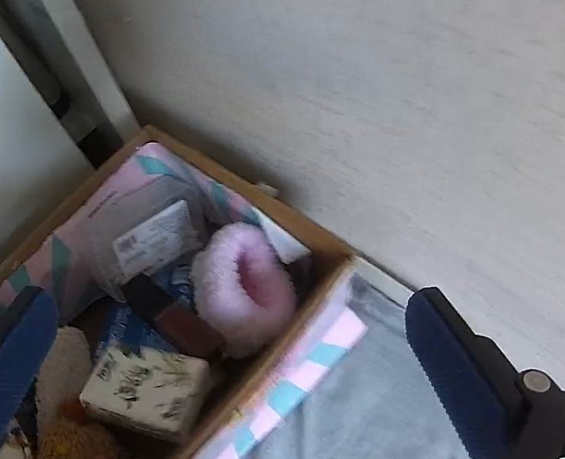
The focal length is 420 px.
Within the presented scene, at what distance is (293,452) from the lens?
0.314 meters

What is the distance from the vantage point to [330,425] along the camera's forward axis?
1.054ft

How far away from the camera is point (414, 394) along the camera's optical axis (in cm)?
32.5

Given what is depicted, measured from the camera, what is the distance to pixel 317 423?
323 millimetres

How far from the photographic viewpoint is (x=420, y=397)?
323 mm

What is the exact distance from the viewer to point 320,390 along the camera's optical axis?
33.4cm

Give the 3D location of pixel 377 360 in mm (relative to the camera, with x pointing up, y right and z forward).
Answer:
(-114, 83, 341)

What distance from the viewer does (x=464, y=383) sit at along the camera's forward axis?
0.080 metres

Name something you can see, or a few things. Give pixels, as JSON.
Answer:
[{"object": "pink fluffy ring", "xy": [244, 286]}]

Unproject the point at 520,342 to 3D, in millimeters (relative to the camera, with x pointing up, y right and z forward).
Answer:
(-85, 170, 254)

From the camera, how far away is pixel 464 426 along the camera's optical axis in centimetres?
7.7
